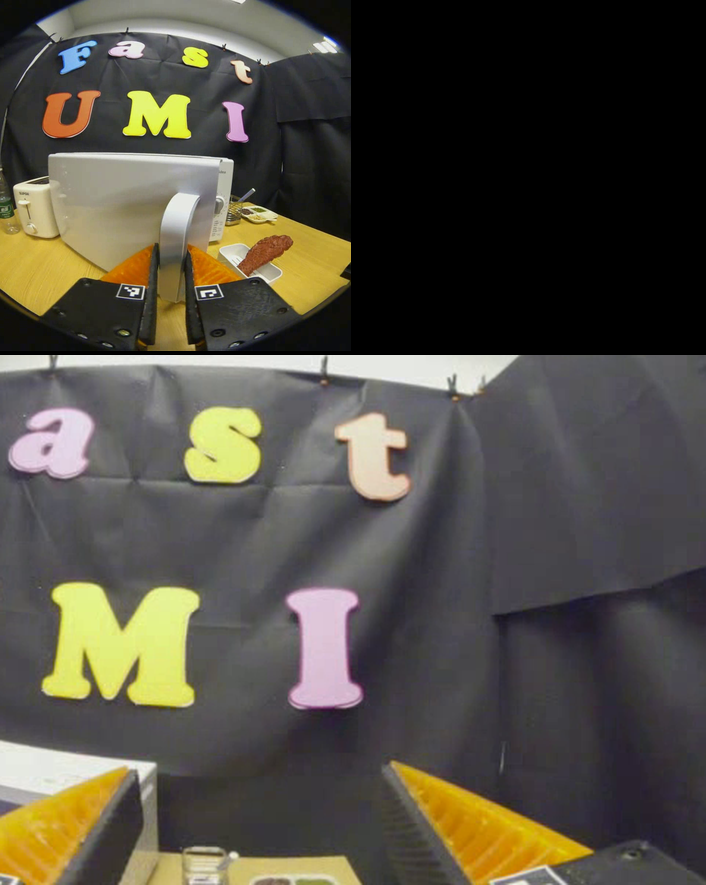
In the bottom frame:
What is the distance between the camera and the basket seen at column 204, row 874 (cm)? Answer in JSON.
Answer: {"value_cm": 71.1}
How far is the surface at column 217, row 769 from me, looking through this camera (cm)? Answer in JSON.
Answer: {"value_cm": 99.0}
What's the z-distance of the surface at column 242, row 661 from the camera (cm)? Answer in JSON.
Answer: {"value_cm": 103.7}
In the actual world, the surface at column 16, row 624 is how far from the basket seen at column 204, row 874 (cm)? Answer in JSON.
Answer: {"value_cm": 76.6}
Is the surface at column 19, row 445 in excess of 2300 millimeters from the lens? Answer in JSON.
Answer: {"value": false}
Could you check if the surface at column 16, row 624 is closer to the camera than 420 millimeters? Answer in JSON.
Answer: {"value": false}
